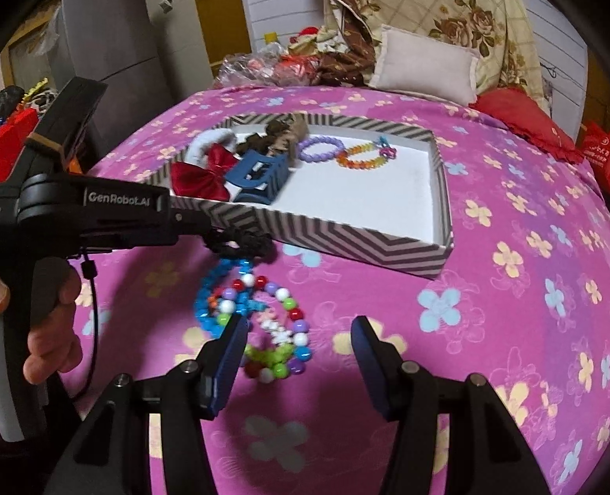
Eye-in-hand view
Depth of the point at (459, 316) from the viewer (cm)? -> 14.3 centimetres from the camera.
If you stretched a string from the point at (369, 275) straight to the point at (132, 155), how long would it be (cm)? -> About 62.0 centimetres.
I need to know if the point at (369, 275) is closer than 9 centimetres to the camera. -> no
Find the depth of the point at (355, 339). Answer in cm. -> Estimated at 10.7 centimetres.
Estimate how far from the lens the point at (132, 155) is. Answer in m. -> Maybe 0.461 metres.
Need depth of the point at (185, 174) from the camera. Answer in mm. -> Roughly 234 millimetres from the viewpoint.
